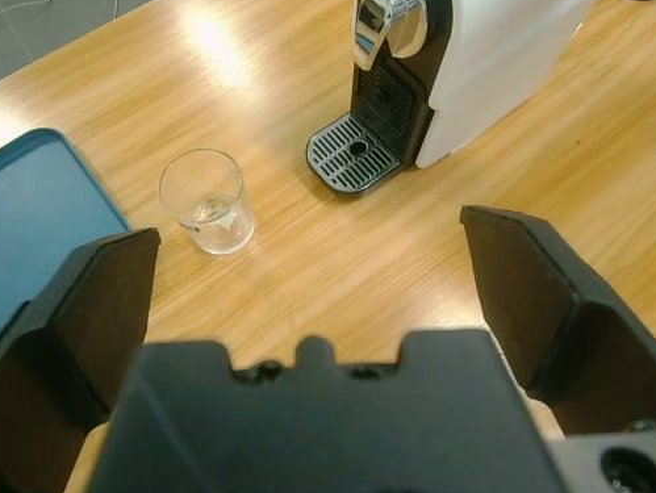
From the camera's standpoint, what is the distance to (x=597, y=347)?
76 millimetres

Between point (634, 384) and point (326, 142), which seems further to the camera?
point (326, 142)

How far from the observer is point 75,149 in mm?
423

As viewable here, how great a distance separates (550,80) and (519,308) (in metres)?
0.490

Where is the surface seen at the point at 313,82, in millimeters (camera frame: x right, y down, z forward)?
(-18, -197, 473)

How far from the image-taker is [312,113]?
1.496 feet

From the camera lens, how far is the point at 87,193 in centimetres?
40.8

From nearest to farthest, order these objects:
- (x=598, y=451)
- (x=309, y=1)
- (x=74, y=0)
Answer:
(x=598, y=451) → (x=309, y=1) → (x=74, y=0)

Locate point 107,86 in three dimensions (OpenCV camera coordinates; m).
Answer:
(-0.268, -0.195, 0.464)

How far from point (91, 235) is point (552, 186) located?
485mm

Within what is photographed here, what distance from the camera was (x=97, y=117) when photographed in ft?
1.466

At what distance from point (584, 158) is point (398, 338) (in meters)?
0.288

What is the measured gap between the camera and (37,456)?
0.067m

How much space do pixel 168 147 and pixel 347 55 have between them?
244 millimetres

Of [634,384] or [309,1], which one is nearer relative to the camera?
[634,384]

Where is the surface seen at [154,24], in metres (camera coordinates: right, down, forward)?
(-0.226, -0.289, 0.503)

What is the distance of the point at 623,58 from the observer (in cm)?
49.6

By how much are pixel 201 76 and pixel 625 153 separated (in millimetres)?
488

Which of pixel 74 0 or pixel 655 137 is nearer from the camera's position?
pixel 655 137

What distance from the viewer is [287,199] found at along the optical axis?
16.32 inches

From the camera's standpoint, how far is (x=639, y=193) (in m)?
0.426

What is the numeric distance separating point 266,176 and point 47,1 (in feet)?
5.924

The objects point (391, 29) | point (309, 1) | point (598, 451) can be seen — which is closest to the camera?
point (598, 451)
